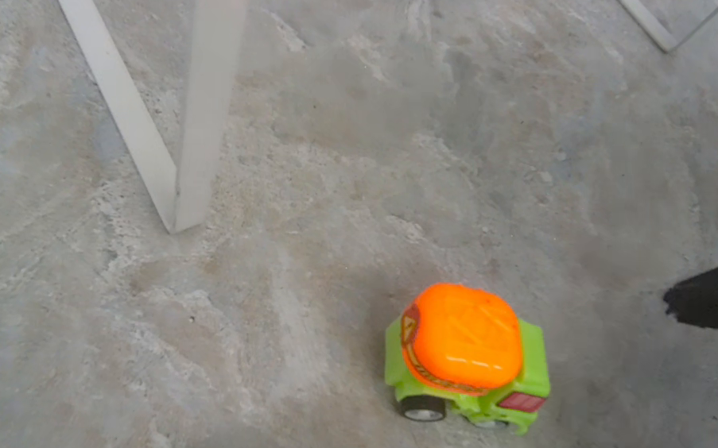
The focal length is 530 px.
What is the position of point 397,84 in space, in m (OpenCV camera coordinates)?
(0.014, -0.055, 0.238)

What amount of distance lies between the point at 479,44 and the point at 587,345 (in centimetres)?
13.8

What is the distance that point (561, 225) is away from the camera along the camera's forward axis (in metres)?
0.233

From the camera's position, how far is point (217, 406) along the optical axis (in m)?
0.147

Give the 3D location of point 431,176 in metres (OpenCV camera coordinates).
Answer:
(0.026, -0.017, 0.220)

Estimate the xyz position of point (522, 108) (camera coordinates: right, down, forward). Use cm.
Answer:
(7.0, -4.8, 26.0)

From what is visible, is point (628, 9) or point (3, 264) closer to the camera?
point (3, 264)

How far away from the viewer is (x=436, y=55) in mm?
256

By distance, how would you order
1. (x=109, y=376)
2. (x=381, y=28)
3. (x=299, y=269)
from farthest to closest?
(x=381, y=28) > (x=299, y=269) > (x=109, y=376)

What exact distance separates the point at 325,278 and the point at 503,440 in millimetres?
74

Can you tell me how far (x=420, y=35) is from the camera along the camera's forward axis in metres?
0.258

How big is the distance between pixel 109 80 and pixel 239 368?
10.6 centimetres

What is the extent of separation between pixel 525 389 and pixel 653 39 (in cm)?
24.3

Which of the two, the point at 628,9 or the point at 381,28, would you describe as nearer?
the point at 381,28

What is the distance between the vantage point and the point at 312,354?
0.166 metres

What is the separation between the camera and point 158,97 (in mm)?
188

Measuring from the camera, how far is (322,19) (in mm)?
240

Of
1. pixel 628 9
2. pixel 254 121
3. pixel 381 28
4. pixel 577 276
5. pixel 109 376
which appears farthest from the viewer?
pixel 628 9

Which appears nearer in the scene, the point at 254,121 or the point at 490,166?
the point at 254,121

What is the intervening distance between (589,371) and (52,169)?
0.195 metres

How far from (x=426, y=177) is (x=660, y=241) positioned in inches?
4.22

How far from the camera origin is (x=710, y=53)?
34.2 cm

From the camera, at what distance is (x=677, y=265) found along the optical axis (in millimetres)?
247
